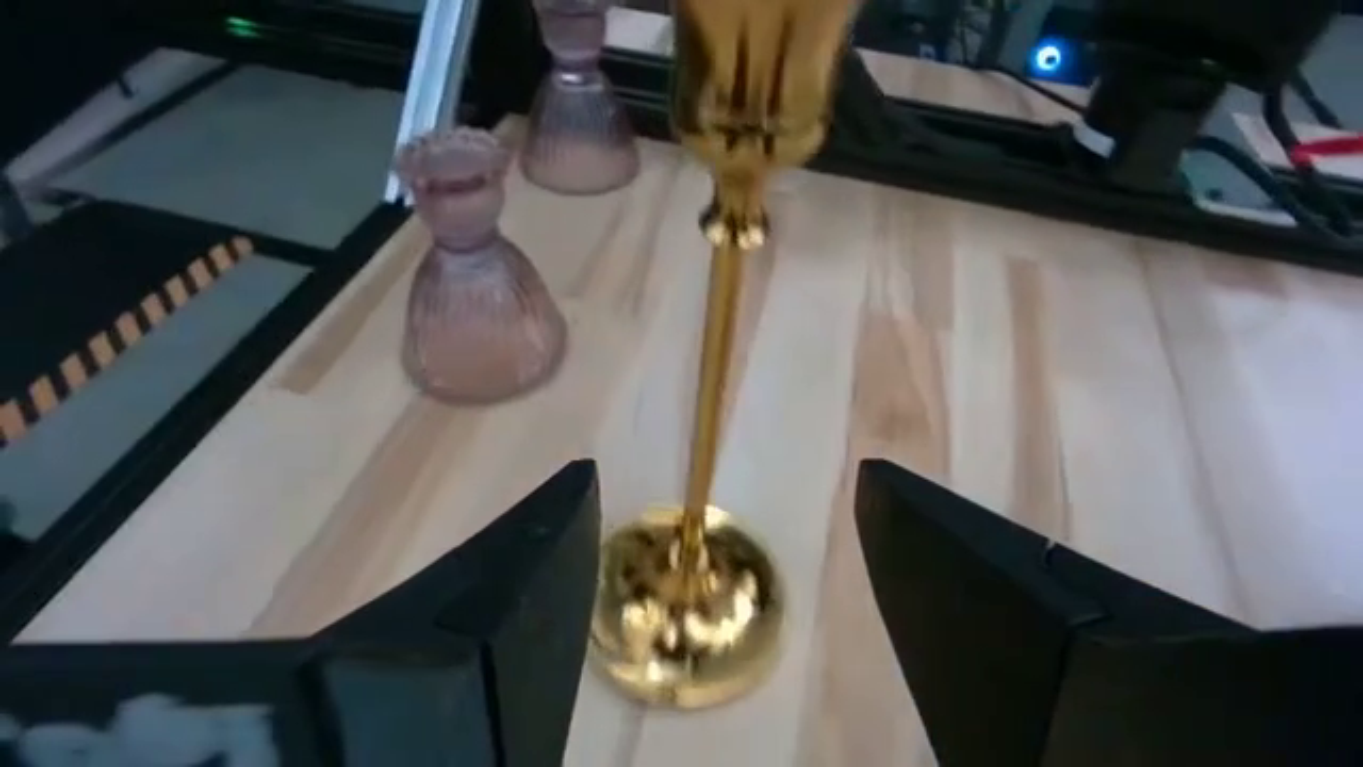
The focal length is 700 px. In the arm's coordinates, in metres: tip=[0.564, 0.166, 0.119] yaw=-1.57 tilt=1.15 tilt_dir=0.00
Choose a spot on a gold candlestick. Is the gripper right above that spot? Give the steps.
Gold candlestick: at (688, 616)
Where the gripper would land: (713, 749)
Gap right in the image ≈ -0.007 m
Gap up in the image ≈ 0.034 m
Image right, in the arm's axes = (cos(yaw), sin(yaw)) = (cos(-1.57), sin(-1.57)) = (0.001, -1.000)
Image up, in the arm's axes = (-sin(yaw), cos(yaw)) = (1.000, 0.001)
Move = gap right × image right + gap up × image up = -0.007 × (0.001, -1.000) + 0.034 × (1.000, 0.001) = (0.034, 0.007) m
Goal = tip + move = (0.564, 0.166) + (0.034, 0.007) = (0.598, 0.173) m
Distance to move = √(0.034² + 0.007²) = 0.035 m
Lined up (within 0.02 m)? 0.035 ≥ 0.02, so no
